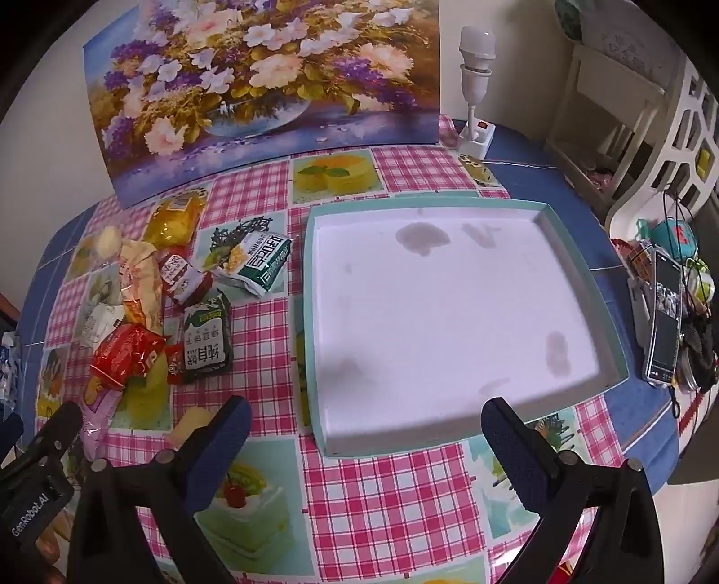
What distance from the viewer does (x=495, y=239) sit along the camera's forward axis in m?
0.28

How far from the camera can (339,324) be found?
0.23 metres

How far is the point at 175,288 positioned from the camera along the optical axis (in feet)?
0.76

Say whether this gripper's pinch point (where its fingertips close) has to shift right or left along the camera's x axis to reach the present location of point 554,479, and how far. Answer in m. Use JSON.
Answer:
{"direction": "right", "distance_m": 0.051}

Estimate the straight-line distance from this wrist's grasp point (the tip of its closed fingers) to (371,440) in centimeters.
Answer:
8.4

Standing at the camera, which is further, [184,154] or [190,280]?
[184,154]

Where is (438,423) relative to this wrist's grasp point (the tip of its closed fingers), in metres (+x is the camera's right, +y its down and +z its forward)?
(0.056, 0.046, 0.066)

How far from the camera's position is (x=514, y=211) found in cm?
28.5

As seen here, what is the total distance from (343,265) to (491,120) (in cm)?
50.2

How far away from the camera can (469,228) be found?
0.28m

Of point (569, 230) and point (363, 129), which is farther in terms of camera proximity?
point (363, 129)

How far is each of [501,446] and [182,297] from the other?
278 mm

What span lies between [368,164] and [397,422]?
1.077ft

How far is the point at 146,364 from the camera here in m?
0.20

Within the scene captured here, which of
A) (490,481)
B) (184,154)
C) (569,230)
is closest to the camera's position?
(490,481)

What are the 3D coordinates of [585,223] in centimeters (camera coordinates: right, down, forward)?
(34.0, -14.2, 30.4)

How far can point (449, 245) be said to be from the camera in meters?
0.27

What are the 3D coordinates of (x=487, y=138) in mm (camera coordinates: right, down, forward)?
(197, -284, 341)

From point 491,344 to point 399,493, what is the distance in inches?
5.72

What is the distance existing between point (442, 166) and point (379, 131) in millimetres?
114

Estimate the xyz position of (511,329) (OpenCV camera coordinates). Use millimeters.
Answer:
(136, 12, 229)

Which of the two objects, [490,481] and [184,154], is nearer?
[490,481]

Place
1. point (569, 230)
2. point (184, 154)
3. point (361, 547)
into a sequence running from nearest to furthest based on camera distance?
1. point (361, 547)
2. point (569, 230)
3. point (184, 154)

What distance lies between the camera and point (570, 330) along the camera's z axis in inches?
8.90

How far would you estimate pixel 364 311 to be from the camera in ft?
0.79

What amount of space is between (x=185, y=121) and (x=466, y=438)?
0.54 m

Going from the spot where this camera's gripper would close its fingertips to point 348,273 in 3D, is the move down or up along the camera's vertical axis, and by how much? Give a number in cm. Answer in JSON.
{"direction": "up", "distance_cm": 7.7}
